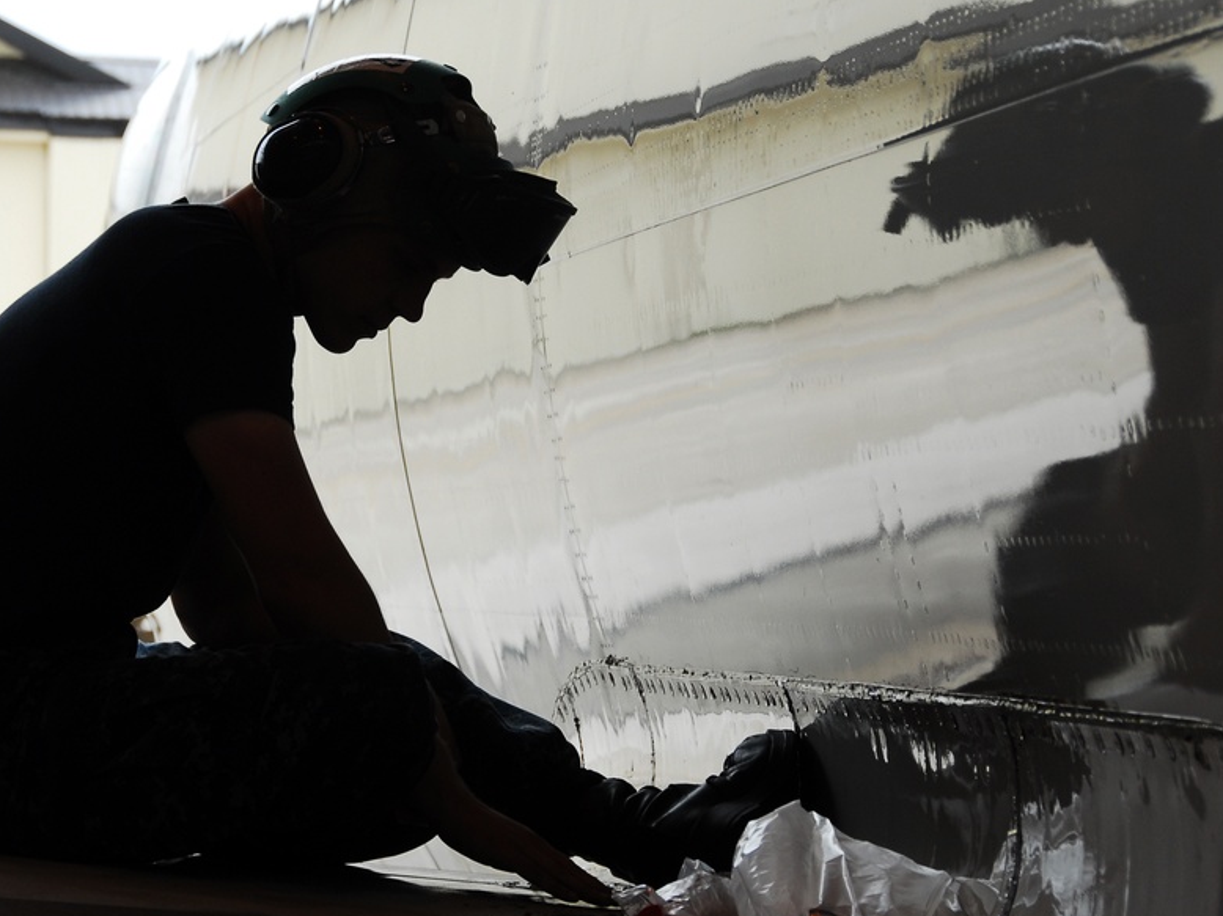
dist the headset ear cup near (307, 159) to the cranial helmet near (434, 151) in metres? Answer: 0.13 m
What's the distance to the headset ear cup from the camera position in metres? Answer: 2.59 m
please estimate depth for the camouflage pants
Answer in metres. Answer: 2.57 m
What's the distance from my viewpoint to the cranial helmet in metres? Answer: 2.60 m
